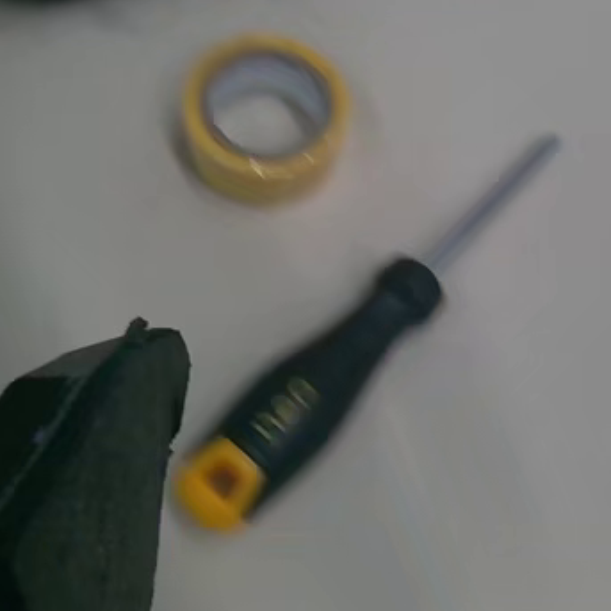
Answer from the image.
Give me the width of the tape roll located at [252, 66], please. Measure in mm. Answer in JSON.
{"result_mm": 43}
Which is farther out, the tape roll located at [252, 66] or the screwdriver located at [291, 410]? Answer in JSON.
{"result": "tape roll"}
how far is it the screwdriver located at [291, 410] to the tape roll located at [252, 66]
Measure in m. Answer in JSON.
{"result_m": 0.099}
